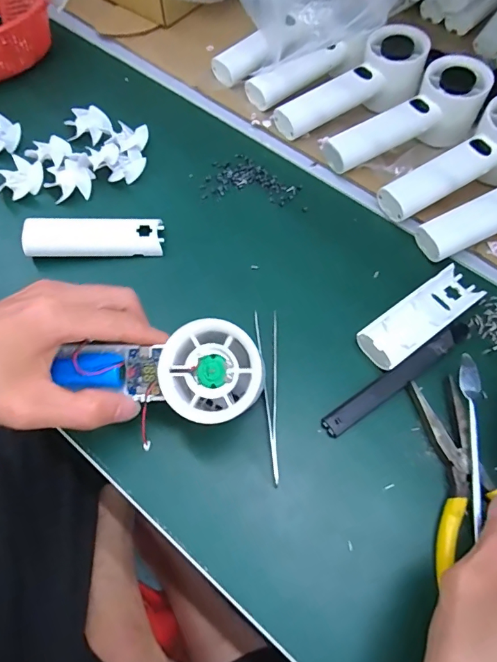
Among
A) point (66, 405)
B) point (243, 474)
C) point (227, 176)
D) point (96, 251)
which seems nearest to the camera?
point (66, 405)

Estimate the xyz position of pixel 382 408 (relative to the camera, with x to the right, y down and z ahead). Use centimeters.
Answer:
(9.2, 5.3, 29.7)

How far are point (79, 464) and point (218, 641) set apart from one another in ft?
0.940

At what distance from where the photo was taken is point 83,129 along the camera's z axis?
0.405 metres

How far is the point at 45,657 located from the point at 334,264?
1.485 ft

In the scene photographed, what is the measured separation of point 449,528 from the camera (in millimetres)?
257

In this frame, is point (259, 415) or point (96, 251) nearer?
point (259, 415)

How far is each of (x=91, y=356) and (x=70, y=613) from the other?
1.072 feet

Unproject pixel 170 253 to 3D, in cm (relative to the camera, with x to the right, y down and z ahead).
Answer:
(-6.4, -6.3, 35.4)

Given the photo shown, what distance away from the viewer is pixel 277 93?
41.4 centimetres

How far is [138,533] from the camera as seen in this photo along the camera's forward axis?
2.175ft

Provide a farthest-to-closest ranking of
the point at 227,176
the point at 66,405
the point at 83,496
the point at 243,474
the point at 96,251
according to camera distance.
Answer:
the point at 83,496 → the point at 227,176 → the point at 96,251 → the point at 243,474 → the point at 66,405

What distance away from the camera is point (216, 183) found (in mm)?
389

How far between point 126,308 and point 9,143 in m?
0.247

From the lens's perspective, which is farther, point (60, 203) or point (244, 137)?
point (244, 137)

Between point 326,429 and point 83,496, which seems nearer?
point 326,429

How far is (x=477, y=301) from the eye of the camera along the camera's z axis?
1.075 feet

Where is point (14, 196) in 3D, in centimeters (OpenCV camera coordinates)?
(-20.1, -11.5, 37.3)

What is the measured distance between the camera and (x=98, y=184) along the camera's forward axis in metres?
0.385

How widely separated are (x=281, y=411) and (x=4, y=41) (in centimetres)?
43.2

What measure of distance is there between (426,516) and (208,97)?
414 mm

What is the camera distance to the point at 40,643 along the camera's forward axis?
418 mm

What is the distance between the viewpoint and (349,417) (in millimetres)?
292
